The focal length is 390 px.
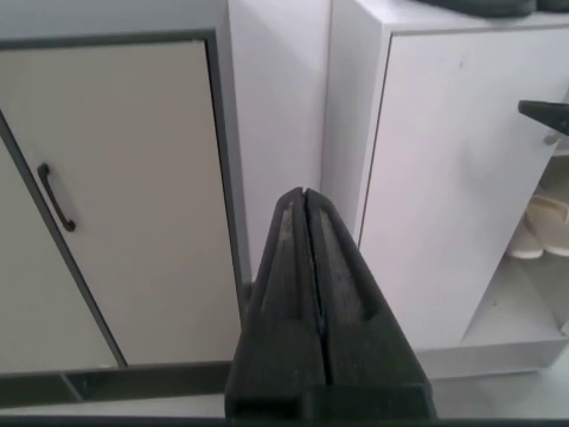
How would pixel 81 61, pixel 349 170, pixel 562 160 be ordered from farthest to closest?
pixel 562 160, pixel 349 170, pixel 81 61

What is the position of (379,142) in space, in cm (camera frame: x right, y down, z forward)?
(11.0, -8.1, 45.0)

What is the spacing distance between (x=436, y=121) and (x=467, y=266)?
10.12 inches

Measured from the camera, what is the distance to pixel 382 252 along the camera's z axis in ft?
1.799

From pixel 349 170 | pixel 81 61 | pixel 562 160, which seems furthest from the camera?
pixel 562 160

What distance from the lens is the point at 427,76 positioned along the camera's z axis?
1.337ft

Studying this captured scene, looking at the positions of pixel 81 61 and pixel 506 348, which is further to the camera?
pixel 506 348

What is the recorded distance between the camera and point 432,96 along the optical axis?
0.421 meters

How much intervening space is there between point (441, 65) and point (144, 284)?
464 mm

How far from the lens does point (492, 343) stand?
728 millimetres

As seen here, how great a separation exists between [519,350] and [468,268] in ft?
1.103

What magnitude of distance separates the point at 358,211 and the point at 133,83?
299 millimetres

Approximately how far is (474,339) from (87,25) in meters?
0.787

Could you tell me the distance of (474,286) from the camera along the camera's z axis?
621 mm

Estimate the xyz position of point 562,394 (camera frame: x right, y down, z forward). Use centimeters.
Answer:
(55.9, 36.4, 77.8)

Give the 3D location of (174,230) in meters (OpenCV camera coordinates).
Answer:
(-0.141, 0.023, 0.494)

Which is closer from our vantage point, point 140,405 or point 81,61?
point 81,61

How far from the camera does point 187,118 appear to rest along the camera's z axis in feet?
1.360

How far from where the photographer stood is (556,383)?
2.604ft

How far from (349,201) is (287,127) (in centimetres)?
21.5

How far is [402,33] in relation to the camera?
381 millimetres

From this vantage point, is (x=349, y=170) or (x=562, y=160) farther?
(x=562, y=160)

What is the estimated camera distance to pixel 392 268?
57.3 cm
